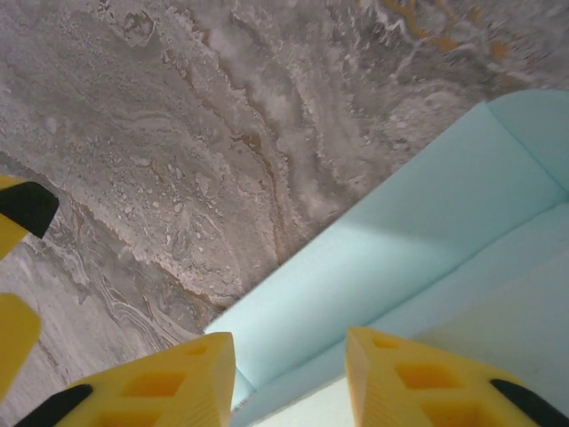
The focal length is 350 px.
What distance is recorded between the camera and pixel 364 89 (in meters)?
0.123

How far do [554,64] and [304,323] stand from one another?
0.119 metres

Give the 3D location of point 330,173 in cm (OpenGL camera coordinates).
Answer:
(1.7, 1.6, -13.4)

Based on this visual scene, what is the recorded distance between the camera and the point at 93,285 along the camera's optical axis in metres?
0.219

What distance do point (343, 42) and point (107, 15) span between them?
0.437ft

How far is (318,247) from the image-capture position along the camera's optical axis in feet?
0.449

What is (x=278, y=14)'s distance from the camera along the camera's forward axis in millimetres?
135

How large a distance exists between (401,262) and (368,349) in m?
0.050

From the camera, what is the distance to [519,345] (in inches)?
2.93

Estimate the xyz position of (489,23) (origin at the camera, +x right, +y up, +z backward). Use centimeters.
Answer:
(6.1, 5.7, -10.3)

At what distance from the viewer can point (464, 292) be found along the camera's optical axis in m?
0.091

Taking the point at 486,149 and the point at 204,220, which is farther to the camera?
the point at 204,220

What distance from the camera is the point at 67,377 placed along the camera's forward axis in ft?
0.825

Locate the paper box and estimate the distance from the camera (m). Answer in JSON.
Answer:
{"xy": [391, 231], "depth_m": 0.121}

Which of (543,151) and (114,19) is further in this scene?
(114,19)

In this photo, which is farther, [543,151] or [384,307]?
[384,307]

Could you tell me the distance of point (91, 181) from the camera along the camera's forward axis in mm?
205

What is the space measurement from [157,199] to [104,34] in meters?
0.093
